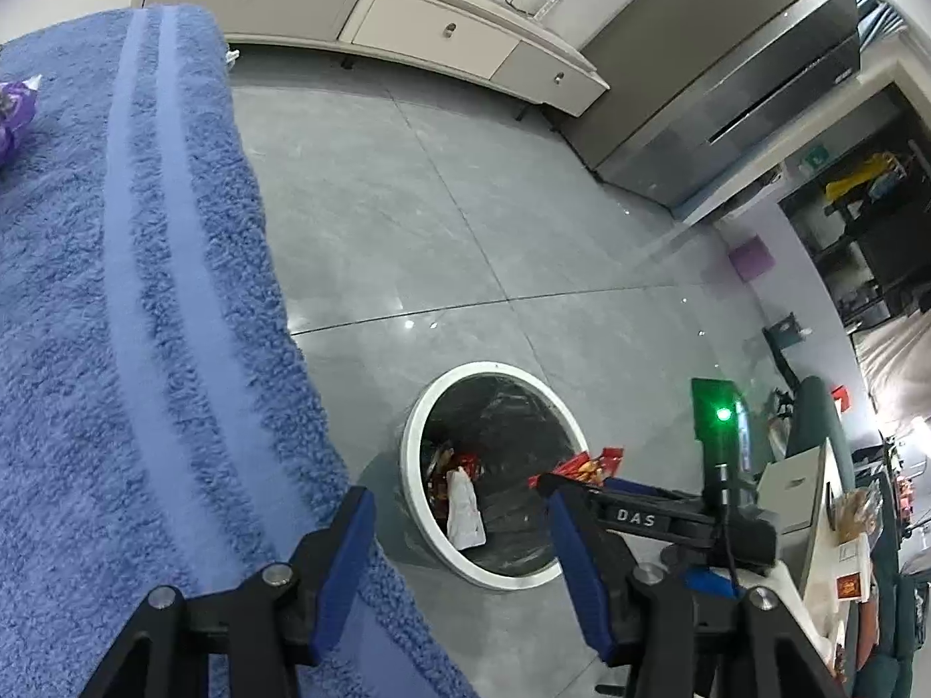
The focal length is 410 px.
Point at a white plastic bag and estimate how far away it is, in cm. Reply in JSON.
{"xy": [463, 523], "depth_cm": 55.2}
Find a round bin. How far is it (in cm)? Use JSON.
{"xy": [496, 412], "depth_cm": 53.0}
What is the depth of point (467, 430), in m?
0.57
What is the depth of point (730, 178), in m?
1.86
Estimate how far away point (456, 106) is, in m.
1.27
